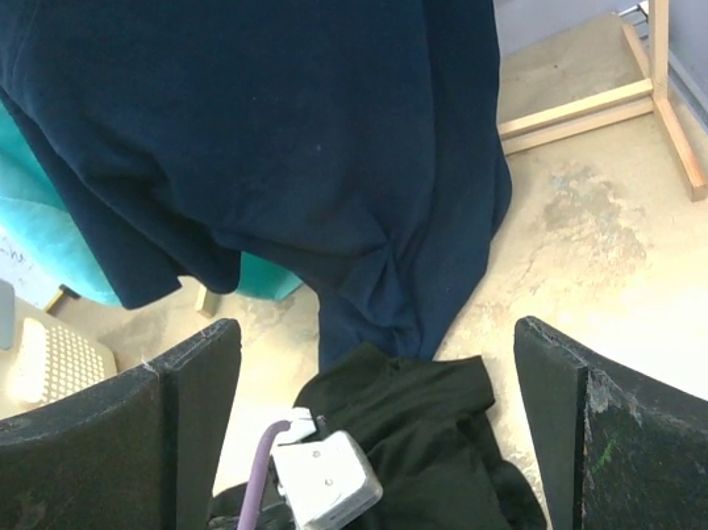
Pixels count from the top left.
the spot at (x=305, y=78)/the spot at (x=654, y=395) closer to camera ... spot at (x=654, y=395)
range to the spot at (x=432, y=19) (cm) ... 49.1
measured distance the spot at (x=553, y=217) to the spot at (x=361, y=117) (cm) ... 23.3
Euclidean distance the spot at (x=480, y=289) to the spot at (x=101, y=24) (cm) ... 40.4
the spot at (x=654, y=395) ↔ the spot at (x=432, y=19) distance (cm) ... 48.2
